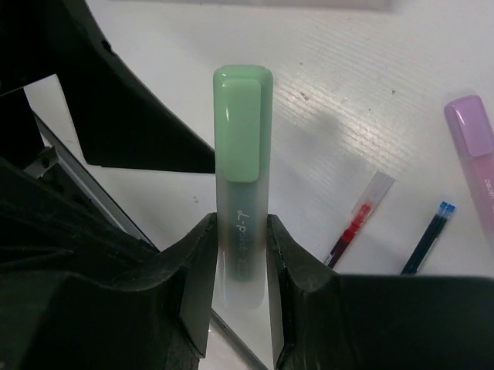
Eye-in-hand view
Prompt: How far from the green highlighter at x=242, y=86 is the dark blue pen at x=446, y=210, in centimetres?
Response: Best guess: 19.9 centimetres.

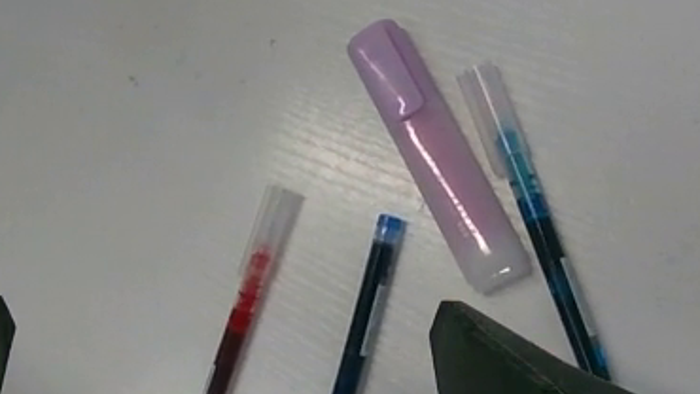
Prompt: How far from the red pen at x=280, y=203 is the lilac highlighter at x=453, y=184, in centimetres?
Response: Best guess: 7.7 centimetres.

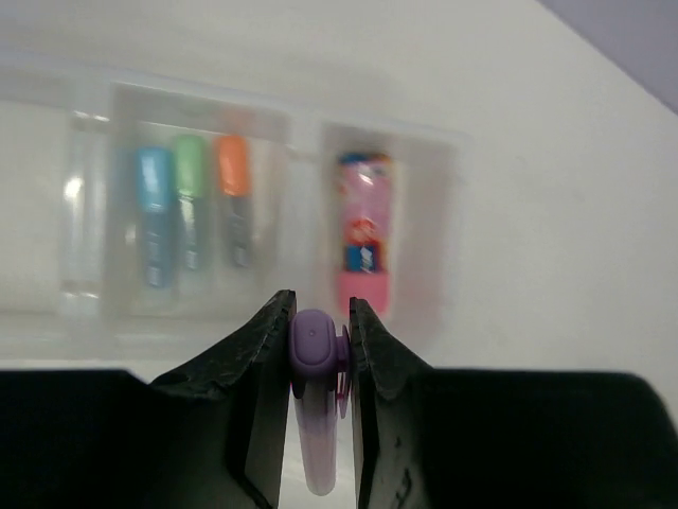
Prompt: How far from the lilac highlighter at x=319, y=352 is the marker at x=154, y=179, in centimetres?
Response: Best guess: 21.9 centimetres.

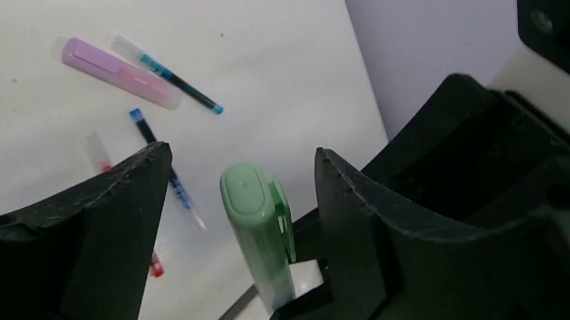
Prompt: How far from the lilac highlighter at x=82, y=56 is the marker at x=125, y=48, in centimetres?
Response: Best guess: 5.2 centimetres.

